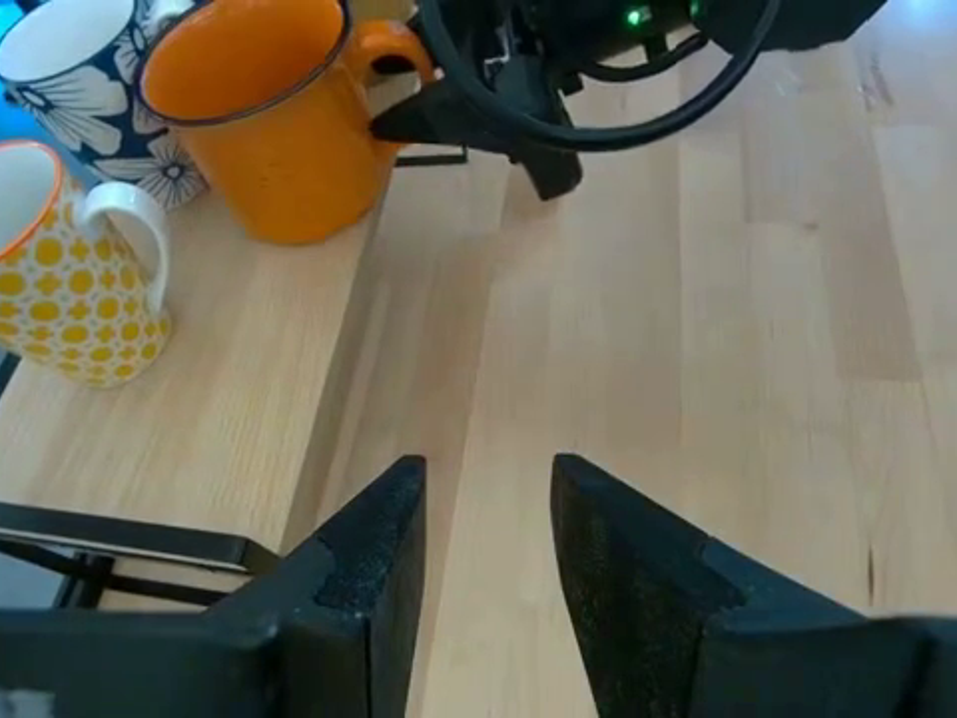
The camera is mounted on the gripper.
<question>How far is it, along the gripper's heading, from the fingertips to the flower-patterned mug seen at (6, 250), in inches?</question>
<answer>About 6.4 inches</answer>
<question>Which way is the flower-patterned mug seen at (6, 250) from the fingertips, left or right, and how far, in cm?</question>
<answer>Left by 18.1 centimeters</answer>
